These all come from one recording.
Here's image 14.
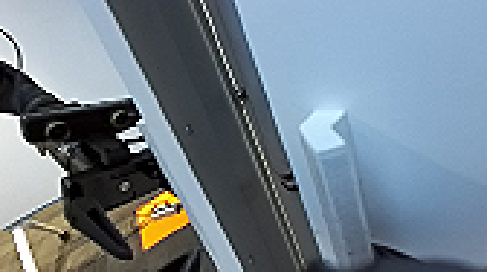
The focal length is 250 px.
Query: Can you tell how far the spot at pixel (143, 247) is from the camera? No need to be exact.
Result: Looks like 174 centimeters.
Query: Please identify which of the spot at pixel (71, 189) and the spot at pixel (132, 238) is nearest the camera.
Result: The spot at pixel (71, 189) is closer to the camera.
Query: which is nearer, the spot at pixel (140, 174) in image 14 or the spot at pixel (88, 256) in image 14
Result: The spot at pixel (140, 174) in image 14 is nearer the lens.
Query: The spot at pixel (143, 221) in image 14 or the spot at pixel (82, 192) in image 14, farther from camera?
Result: The farther one is the spot at pixel (143, 221) in image 14.
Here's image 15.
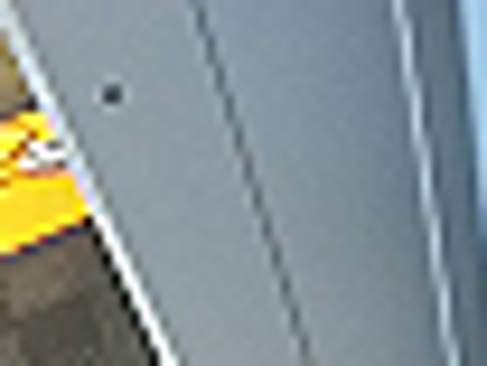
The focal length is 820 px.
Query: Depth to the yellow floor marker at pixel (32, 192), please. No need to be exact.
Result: Its depth is about 206 centimeters.
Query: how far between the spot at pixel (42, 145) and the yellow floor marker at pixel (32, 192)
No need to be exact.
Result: It comes to 14 centimeters.
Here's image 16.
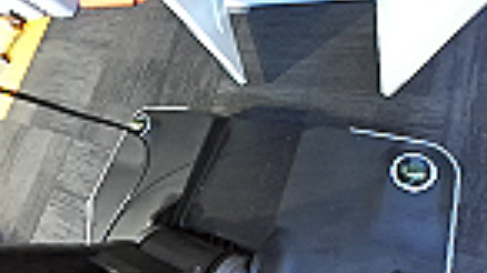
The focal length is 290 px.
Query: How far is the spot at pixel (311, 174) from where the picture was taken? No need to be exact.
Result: About 48 centimeters from the camera.
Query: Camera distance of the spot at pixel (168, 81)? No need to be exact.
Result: The depth is 109 centimeters.
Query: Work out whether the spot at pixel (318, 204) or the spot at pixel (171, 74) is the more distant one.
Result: The spot at pixel (171, 74) is further.
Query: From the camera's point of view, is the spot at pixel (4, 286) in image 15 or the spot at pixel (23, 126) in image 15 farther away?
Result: That's the spot at pixel (23, 126) in image 15.
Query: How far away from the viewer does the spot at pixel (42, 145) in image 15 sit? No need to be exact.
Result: Around 213 centimeters.
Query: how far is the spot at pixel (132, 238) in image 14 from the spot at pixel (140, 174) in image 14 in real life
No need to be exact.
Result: Roughly 188 centimeters in a straight line.
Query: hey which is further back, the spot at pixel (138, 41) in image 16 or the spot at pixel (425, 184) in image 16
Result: My answer is the spot at pixel (138, 41) in image 16.
